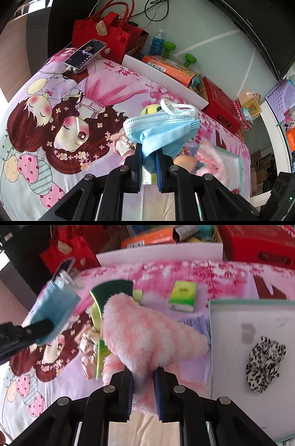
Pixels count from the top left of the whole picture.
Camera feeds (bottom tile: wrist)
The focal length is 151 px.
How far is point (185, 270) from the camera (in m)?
0.342
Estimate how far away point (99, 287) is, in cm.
23.7
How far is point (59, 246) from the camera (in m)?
0.470
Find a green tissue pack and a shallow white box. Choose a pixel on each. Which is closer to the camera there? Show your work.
Green tissue pack: at (182, 295), depth ≈ 26.9 cm
Shallow white box: at (261, 314), depth ≈ 21.1 cm
Comparison: 21.1 < 26.9
Closer to the camera: shallow white box
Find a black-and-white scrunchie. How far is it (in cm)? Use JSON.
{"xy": [264, 363], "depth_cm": 13.4}
